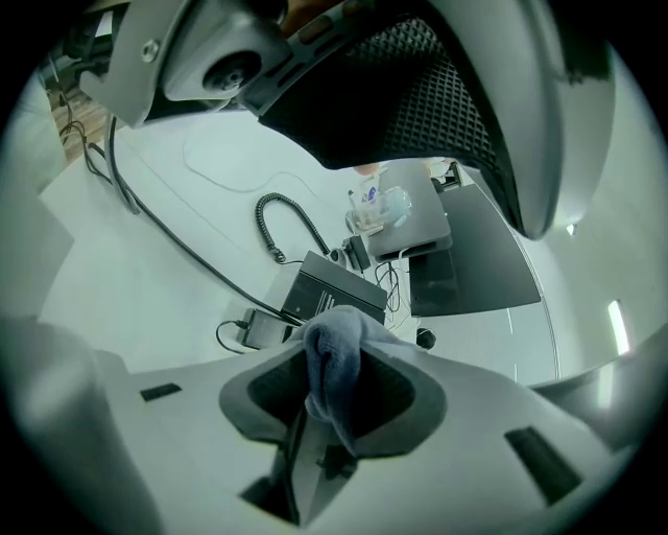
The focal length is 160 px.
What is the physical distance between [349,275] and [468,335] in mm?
2515

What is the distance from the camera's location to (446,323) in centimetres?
199.7

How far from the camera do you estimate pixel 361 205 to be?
427mm

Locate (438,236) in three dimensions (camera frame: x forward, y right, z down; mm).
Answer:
(345, 262, -68)

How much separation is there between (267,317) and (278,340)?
0.114ft

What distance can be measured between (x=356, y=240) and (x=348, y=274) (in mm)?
114

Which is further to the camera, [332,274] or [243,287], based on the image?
[332,274]

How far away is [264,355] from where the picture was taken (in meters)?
0.073

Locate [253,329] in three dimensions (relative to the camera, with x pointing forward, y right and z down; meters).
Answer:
(0.176, -0.100, 0.082)

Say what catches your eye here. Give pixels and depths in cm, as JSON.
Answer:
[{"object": "cloth", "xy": [335, 366], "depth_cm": 7.7}]

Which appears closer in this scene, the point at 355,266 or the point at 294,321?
the point at 294,321

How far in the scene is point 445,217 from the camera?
1.186ft

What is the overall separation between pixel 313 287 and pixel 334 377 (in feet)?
0.613

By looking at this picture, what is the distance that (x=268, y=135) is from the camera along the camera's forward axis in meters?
0.284

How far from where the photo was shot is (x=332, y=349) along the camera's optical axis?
81 mm

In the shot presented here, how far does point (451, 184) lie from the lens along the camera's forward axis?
2.927 metres

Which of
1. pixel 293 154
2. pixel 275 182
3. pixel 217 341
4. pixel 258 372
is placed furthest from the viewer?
pixel 293 154

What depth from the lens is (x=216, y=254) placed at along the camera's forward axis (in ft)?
0.607
